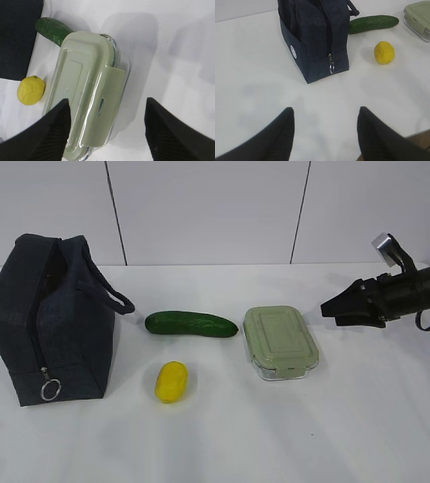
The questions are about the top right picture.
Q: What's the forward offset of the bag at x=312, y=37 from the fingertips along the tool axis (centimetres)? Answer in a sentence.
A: Along the gripper's pointing direction, the bag at x=312, y=37 lies ahead of the fingertips by 20.9 centimetres.
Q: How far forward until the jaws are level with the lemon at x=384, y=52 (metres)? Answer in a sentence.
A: The remaining forward travel before the fingers are even with the lemon at x=384, y=52 is 0.318 metres.
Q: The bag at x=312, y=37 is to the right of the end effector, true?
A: No.
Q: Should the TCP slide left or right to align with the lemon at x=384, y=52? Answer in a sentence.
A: The lateral correction needed for the lemon at x=384, y=52 is to the right.
